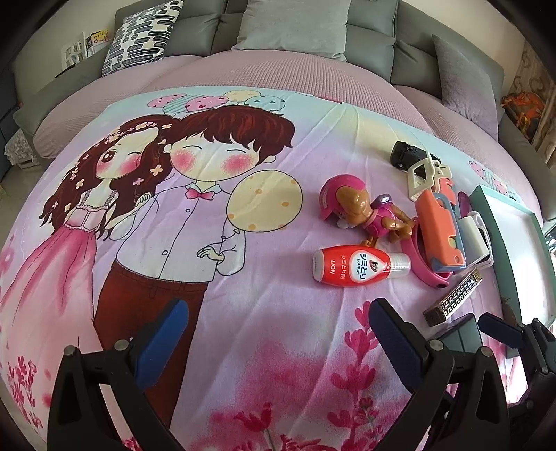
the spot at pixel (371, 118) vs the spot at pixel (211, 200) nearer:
The spot at pixel (211, 200)
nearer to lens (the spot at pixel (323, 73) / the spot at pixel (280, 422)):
The spot at pixel (280, 422)
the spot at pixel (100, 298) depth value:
11cm
